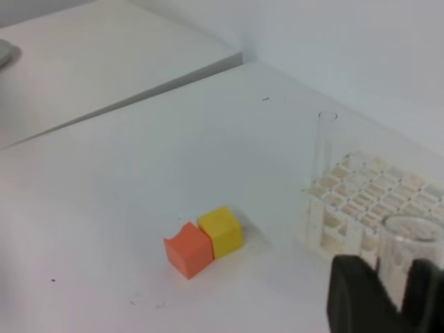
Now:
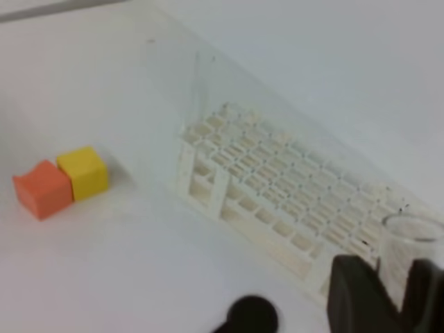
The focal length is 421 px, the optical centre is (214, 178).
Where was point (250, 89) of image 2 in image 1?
[372, 134]
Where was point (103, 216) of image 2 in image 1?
[242, 272]
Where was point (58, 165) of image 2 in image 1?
[199, 226]
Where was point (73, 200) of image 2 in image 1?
[213, 258]
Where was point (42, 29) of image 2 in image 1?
[174, 106]
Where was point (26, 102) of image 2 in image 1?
[166, 172]
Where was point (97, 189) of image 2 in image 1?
[234, 246]
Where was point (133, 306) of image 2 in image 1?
out of view
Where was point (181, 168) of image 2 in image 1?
[310, 222]
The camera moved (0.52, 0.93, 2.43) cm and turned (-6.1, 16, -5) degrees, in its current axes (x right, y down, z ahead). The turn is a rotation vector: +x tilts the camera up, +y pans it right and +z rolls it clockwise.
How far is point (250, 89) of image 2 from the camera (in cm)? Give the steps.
Match in image 1: (372, 134)
Lens distortion: small
With the camera's turn undone = (372, 134) rotated by (6.1, -16, 5) degrees = (254, 100)
Parallax in y = 100 − 89 = 11 px
Pixels from centre = 100 − 178 = -78 px
Depth = (focal length × move down − pixels from centre × move ahead) / parallax = (421 × 0.93 − (-78) × 2.43) / 11 = (391.53 − (-189.54)) / 11 = 581.07 / 11 = 52.8 cm
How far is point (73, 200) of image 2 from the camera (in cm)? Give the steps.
Match in image 1: (213, 258)
Lens distortion: small
With the camera's turn undone = (213, 258) rotated by (6.1, -16, 5) degrees = (88, 209)
Parallax in x = 88 − 73 = 15 px
Pixels from centre = 88 − 214 = -126 px
Depth = (focal length × move right − pixels from centre × move ahead) / parallax = (421 × 0.52 − (-126) × 2.43) / 15 = (218.92 − (-306.18)) / 15 = 525.1 / 15 = 35.0 cm
